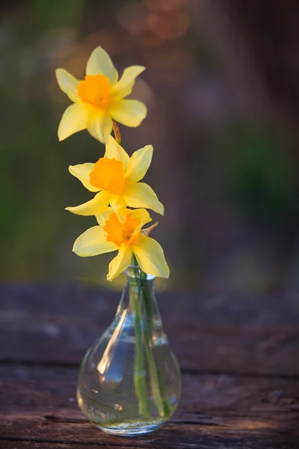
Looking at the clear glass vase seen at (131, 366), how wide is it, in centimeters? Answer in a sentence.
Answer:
Side to side, the width of the clear glass vase seen at (131, 366) is about 6.7 cm.
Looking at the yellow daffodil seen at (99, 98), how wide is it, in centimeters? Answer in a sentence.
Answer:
Side to side, the width of the yellow daffodil seen at (99, 98) is about 6.9 cm.
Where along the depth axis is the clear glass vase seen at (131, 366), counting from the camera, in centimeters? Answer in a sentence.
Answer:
Relative to the camera, the clear glass vase seen at (131, 366) sits at a depth of 57.0 cm.
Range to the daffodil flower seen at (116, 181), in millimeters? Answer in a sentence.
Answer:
The estimated depth of the daffodil flower seen at (116, 181) from the camera is 517 mm.
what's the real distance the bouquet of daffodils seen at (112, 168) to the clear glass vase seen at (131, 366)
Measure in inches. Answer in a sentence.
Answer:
Between the bouquet of daffodils seen at (112, 168) and the clear glass vase seen at (131, 366), the distance is 5.6 in.
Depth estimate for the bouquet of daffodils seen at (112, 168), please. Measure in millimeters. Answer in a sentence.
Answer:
The bouquet of daffodils seen at (112, 168) lies at roughly 517 mm from the camera.
